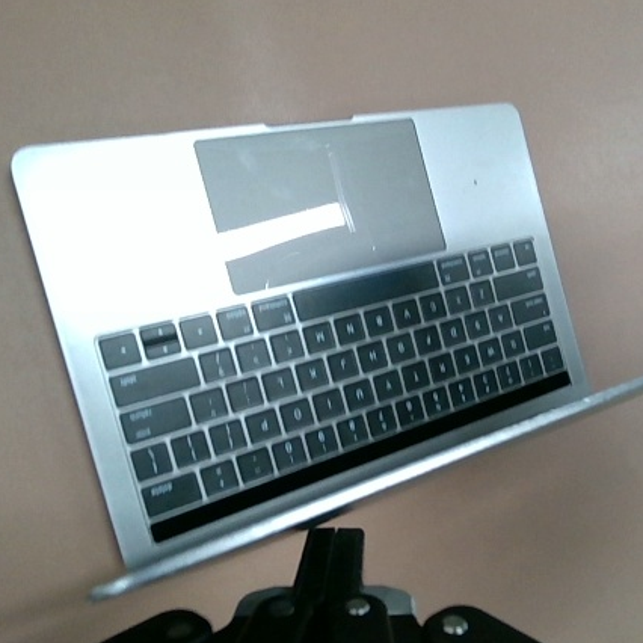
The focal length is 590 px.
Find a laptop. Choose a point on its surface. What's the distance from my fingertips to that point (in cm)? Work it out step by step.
Where the fingertips would meet: at (336, 562), depth ≈ 16.4 cm
Laptop: at (310, 313), depth ≈ 32.4 cm
Ahead = object depth − fingertip depth = 32.4 − 16.4 = 16.0 cm
Right of the fingertips ≈ -2.4 cm
Down from the fingertips ≈ -7.8 cm
Total distance = √(ahead² + right² + down²) = √(16.0² + (-2.4)² + (-7.8)²) = 18.0 cm
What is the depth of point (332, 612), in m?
0.12
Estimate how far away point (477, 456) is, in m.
0.36
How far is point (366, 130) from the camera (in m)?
0.34
